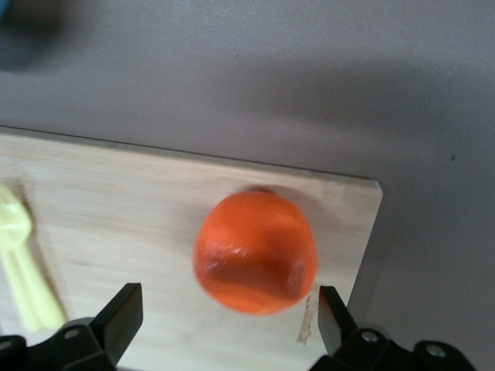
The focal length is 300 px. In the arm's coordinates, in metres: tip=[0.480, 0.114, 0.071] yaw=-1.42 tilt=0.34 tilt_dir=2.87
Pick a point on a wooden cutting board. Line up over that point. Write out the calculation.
Wooden cutting board: at (119, 212)
Spot straight below the gripper: (232, 297)
Offset right in the picture ≈ -0.097 m
Offset up in the picture ≈ 0.019 m
Picture right, in the arm's axes = (cos(yaw), sin(yaw)) = (cos(-1.42), sin(-1.42)) = (0.150, -0.989)
Picture up, in the arm's axes = (-sin(yaw), cos(yaw)) = (0.989, 0.150)
Move = offset right × picture right + offset up × picture up = -0.097 × (0.150, -0.989) + 0.019 × (0.989, 0.150) = (0.004, 0.099) m
Goal = tip + move = (0.480, 0.114) + (0.004, 0.099) = (0.484, 0.213) m
Length of the move = √(0.004² + 0.099²) = 0.099 m
Already lined up (within 0.02 m)? 0.099 ≥ 0.02, so no
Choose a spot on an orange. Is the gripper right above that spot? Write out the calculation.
Orange: at (255, 259)
Spot straight below the gripper: (232, 297)
Offset right in the picture ≈ 0.013 m
Offset up in the picture ≈ 0.026 m
Picture right, in the arm's axes = (cos(yaw), sin(yaw)) = (cos(-1.42), sin(-1.42)) = (0.150, -0.989)
Picture up, in the arm's axes = (-sin(yaw), cos(yaw)) = (0.989, 0.150)
Move = offset right × picture right + offset up × picture up = 0.013 × (0.150, -0.989) + 0.026 × (0.989, 0.150) = (0.028, -0.009) m
Goal = tip + move = (0.480, 0.114) + (0.028, -0.009) = (0.508, 0.105) m
Length of the move = √(0.028² + (-0.009)²) = 0.029 m
Lined up (within 0.02 m)? 0.029 ≥ 0.02, so no
